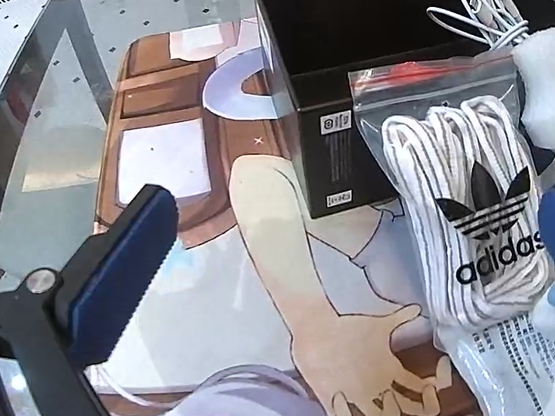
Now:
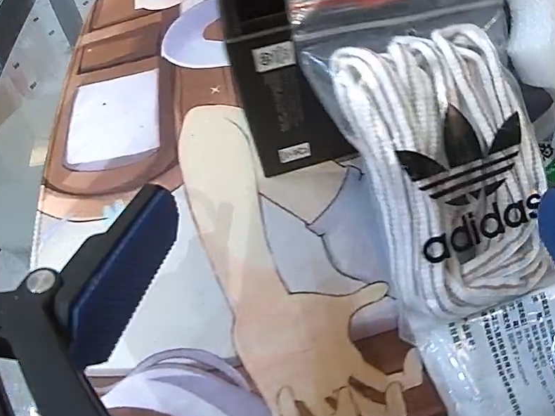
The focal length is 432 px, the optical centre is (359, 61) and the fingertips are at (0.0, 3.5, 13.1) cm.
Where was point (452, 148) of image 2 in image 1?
[477, 195]
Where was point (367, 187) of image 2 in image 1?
[405, 226]
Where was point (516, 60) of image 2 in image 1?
[529, 128]
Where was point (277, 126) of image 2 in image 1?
[330, 177]
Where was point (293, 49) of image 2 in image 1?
[351, 117]
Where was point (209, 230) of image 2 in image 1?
[264, 264]
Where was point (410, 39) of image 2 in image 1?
[445, 109]
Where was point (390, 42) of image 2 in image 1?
[429, 112]
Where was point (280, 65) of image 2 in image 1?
[339, 128]
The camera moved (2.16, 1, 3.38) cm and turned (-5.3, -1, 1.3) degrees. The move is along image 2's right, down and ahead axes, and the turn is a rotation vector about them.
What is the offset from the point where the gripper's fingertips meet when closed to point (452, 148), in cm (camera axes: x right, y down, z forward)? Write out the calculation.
Same point in image 1: (477, 195)
Lens distortion: too large to triangulate
Depth by eye ≈ 12.9 cm
Right of the camera ≈ 2.9 cm
Down from the camera ≈ 2.7 cm
From the fingertips = (right, down, depth) - fingertips = (2.9, 2.7, 12.9) - (0.0, 3.5, 13.1) = (2.9, -0.8, -0.2) cm
Would the fingertips close on that exact spot? maybe
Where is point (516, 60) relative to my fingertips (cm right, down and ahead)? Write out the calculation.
Same point in image 1: (529, 128)
Lens distortion: too large to triangulate
Depth by eye ≈ 14.4 cm
Right of the camera ≈ 5.4 cm
Down from the camera ≈ 0.0 cm
From the fingertips = (right, down, depth) - fingertips = (5.4, 0.0, 14.4) - (0.0, 3.5, 13.1) = (5.4, -3.5, 1.3) cm
Would the fingertips close on that exact spot? no
